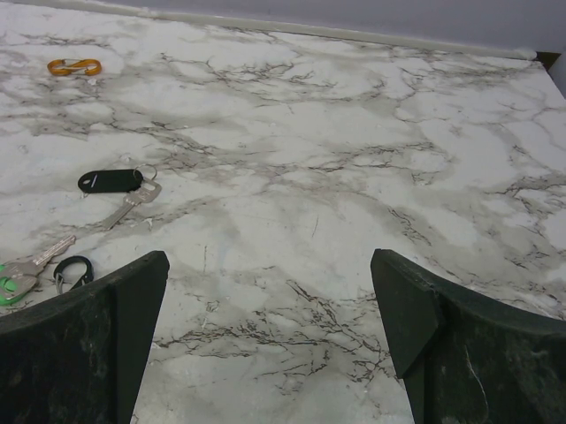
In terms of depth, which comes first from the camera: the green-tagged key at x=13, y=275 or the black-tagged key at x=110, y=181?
green-tagged key

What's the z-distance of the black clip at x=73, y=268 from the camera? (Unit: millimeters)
227

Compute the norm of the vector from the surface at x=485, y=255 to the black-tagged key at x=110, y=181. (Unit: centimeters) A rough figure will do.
29

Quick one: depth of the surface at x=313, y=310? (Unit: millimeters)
222

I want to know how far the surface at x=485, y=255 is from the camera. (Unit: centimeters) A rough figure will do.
26

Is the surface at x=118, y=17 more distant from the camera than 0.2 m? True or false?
True

